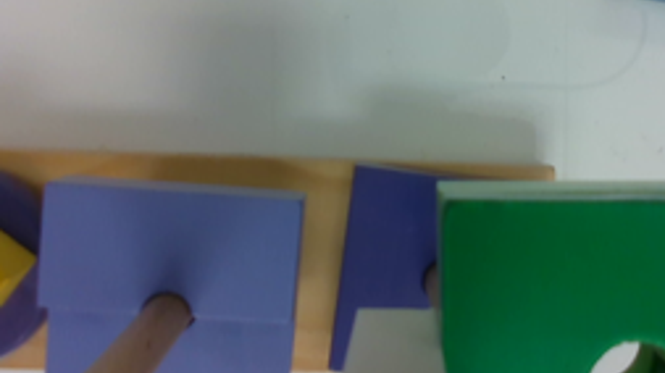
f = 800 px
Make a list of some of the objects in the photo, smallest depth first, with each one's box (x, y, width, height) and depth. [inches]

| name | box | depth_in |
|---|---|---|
| yellow block | [0, 231, 37, 76] | 11.1 |
| purple square block | [329, 165, 115, 205] | 12.0 |

